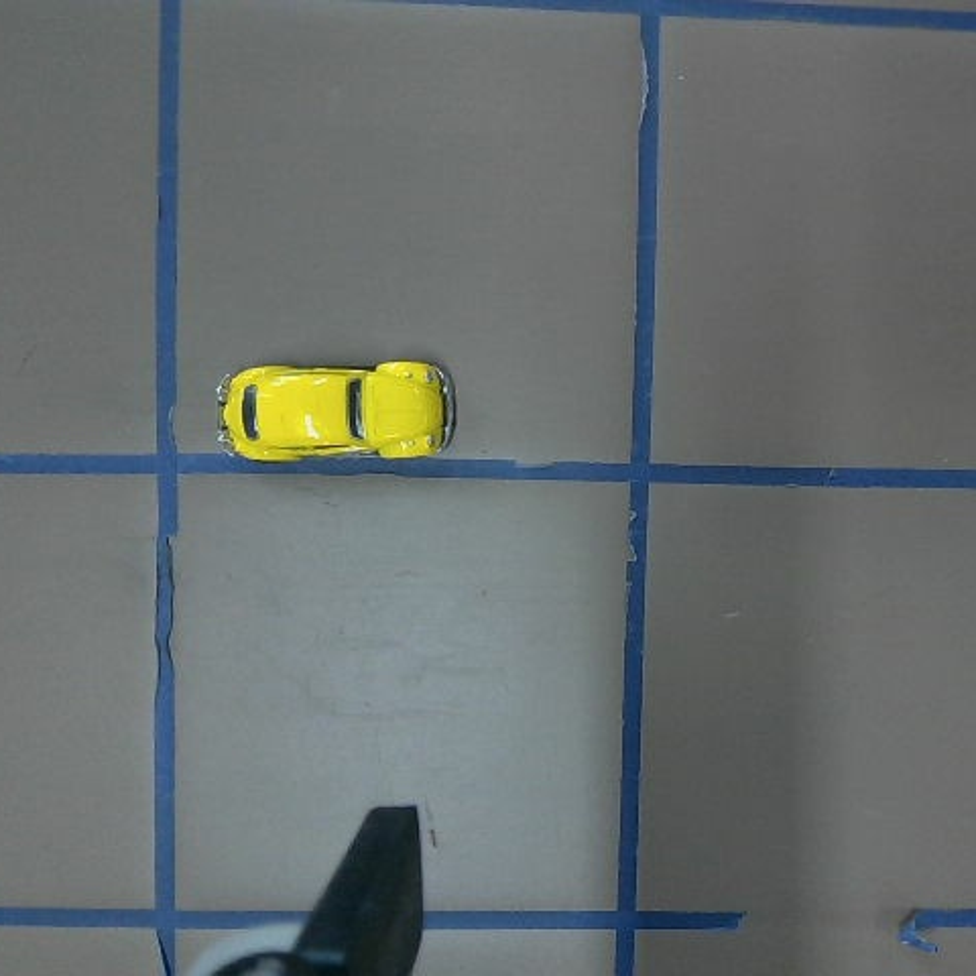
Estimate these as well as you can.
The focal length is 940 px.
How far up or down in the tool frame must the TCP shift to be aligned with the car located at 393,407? up: 6.4 centimeters
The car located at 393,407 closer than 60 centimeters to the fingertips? yes
